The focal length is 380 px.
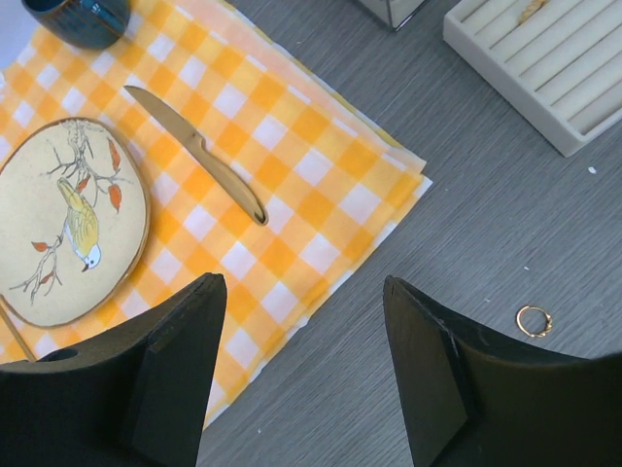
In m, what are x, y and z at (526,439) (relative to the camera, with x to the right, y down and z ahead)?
(0.033, 0.031, 0.058)

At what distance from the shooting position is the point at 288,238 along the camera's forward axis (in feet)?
1.024

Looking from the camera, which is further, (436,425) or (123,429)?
(436,425)

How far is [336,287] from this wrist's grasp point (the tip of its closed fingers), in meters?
0.149

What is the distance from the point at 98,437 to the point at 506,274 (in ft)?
0.881

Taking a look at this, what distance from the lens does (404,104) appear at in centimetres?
30.4

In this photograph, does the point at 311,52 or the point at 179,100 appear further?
the point at 179,100

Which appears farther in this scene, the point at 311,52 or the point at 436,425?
the point at 311,52

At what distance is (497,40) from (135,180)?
31.8cm

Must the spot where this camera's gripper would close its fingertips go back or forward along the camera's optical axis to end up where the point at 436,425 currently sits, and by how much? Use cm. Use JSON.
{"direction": "back", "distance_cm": 6.0}

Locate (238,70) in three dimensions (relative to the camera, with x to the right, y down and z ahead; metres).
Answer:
(-0.066, -0.149, 0.344)

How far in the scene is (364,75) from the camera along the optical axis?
1.038 ft

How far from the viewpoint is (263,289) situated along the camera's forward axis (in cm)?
31.1

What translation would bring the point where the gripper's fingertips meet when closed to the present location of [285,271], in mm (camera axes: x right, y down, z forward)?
(-18, 11, 159)

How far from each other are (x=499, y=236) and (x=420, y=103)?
0.119 m

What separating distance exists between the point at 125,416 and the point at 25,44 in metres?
0.531

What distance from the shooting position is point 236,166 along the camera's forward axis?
1.102 feet

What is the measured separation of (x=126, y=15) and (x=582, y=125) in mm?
421

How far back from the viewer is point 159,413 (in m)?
0.084

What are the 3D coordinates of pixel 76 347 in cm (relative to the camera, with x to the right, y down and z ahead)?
(-4.9, 2.3, 7.9)

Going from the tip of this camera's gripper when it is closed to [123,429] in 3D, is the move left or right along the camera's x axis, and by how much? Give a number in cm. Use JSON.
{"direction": "left", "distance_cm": 3.0}

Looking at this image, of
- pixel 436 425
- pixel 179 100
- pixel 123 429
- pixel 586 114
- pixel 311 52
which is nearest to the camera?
pixel 123 429

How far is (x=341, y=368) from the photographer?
0.293 meters

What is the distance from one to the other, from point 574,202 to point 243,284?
9.98 inches

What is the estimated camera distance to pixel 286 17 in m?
0.345

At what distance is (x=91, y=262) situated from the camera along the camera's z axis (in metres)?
0.360

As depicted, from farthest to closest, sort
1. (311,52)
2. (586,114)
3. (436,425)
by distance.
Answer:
1. (311,52)
2. (586,114)
3. (436,425)
